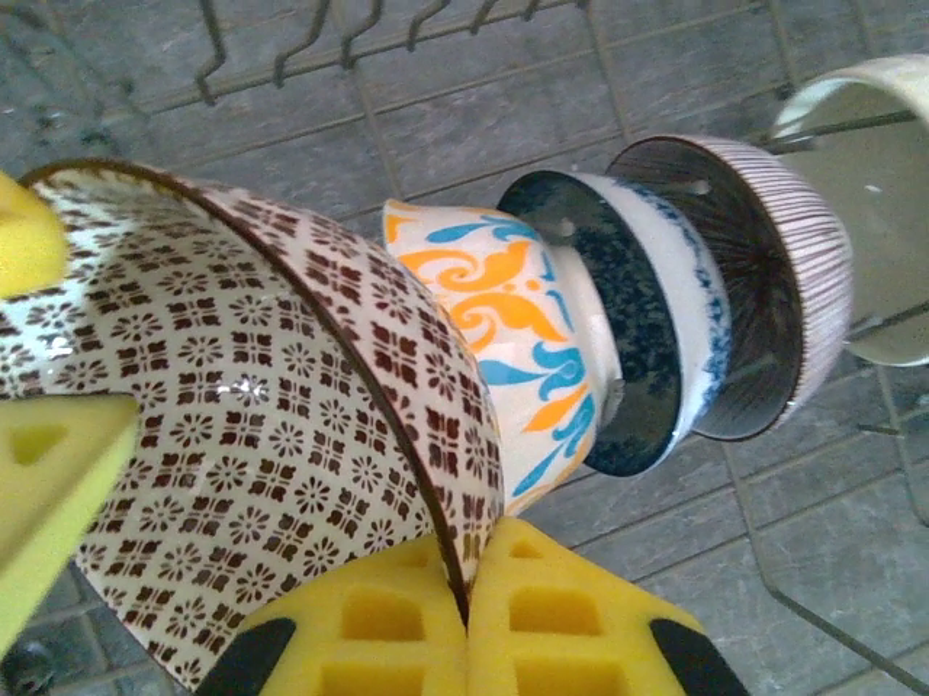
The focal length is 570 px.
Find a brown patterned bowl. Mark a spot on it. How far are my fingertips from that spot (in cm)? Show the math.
Where the fingertips would meet: at (472, 556), depth: about 9.3 cm
Brown patterned bowl: at (778, 245), depth: about 15.8 cm
Ahead = object depth - fingertip depth = 15.8 - 9.3 = 6.5 cm
Right of the fingertips: about 8.6 cm
Down from the fingertips: about -6.3 cm
Total distance = sqrt(ahead^2 + right^2 + down^2) = sqrt(6.5^2 + 8.6^2 + (-6.3)^2) = 12.5 cm
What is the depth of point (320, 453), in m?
0.15
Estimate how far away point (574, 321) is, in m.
0.17
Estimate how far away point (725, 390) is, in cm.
19.1
